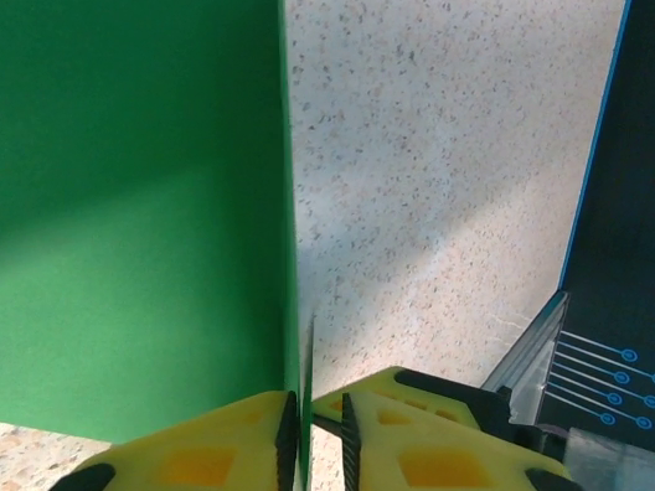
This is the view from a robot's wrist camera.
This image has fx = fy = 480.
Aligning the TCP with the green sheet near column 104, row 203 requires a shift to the left.
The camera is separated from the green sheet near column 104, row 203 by twelve centimetres.
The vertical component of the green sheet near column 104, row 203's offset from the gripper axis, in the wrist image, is three centimetres up.
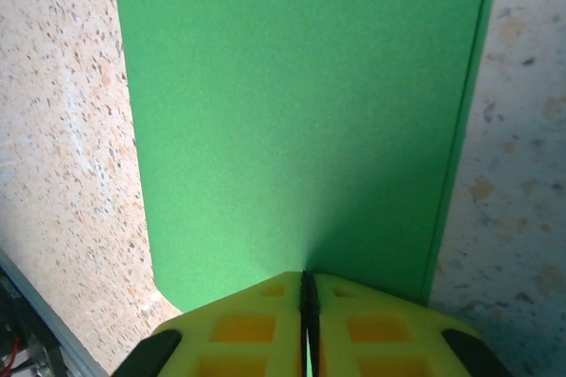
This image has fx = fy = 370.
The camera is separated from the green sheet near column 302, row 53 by seven centimetres.
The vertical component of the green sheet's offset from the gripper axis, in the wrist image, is six centimetres up.
